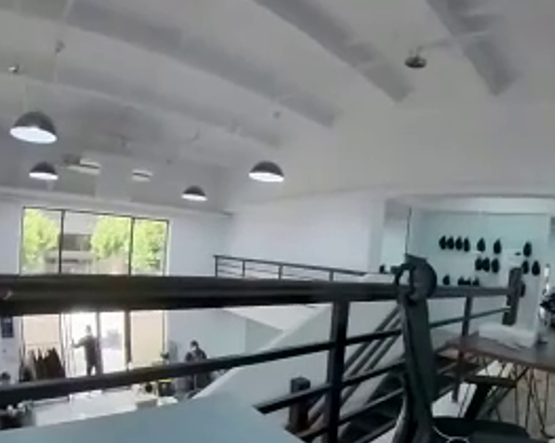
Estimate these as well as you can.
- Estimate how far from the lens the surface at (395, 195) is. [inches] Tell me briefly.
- The surface at (395, 195) is at a depth of 175.9 inches.
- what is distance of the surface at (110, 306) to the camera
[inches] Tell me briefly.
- The estimated depth of the surface at (110, 306) from the camera is 27.2 inches.
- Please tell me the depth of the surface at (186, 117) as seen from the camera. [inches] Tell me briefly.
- Measured from the camera, the surface at (186, 117) is 221.8 inches away.
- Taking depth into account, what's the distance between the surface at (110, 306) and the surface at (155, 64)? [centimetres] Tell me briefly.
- The Euclidean distance from the surface at (110, 306) to the surface at (155, 64) measures 481.4 centimetres.
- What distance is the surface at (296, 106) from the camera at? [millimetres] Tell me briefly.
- Measured from the camera, the surface at (296, 106) is 5190 millimetres away.
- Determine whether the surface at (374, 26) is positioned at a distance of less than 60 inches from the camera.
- no
